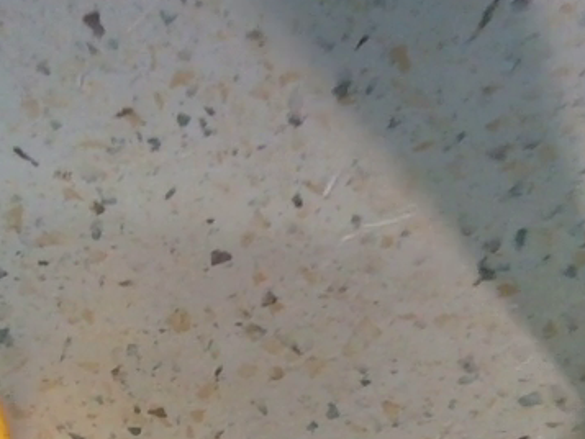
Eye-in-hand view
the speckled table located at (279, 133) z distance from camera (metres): 0.086
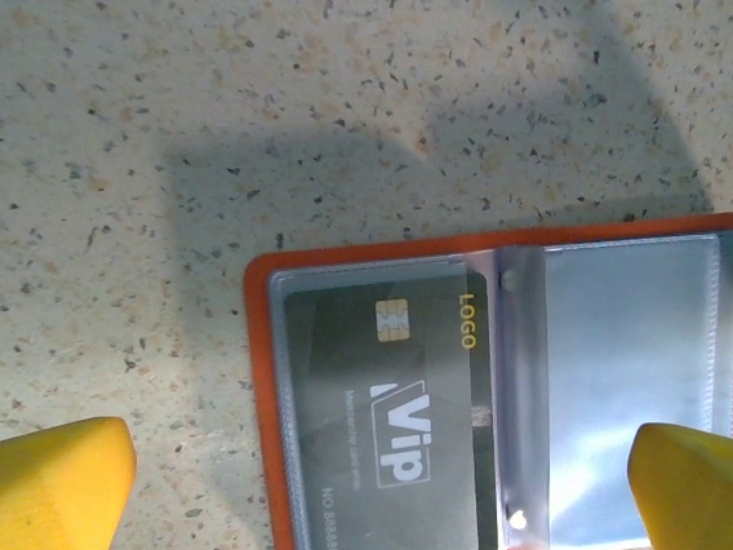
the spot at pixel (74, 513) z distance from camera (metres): 0.079
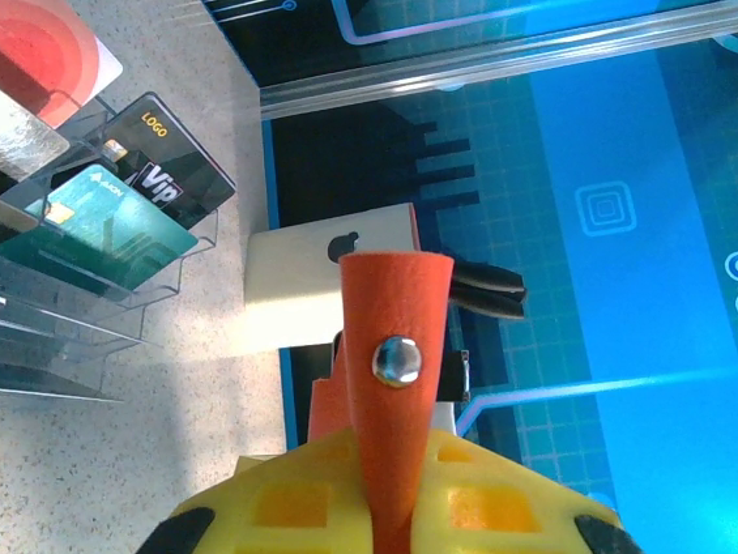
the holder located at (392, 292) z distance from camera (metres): 0.066
